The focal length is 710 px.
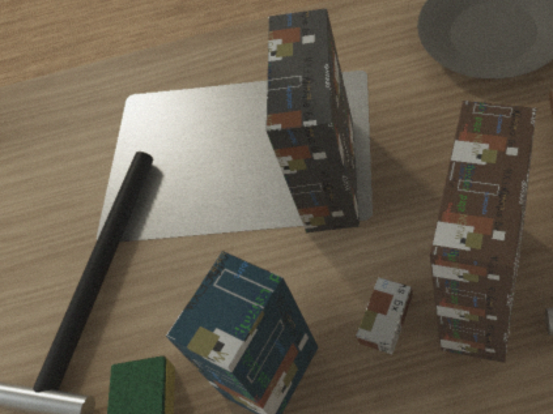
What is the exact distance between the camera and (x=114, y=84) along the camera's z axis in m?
1.030

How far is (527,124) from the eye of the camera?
1.911 ft

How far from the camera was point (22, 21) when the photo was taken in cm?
245.8

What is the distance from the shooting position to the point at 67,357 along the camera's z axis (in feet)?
2.616

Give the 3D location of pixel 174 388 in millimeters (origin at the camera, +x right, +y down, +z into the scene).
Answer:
(-103, 187, 766)

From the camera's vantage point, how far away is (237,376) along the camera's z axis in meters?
0.603

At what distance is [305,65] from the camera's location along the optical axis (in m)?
0.697

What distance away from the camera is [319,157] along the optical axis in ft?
2.294

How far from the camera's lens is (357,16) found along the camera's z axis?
39.22 inches

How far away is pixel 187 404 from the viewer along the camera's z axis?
2.481 ft
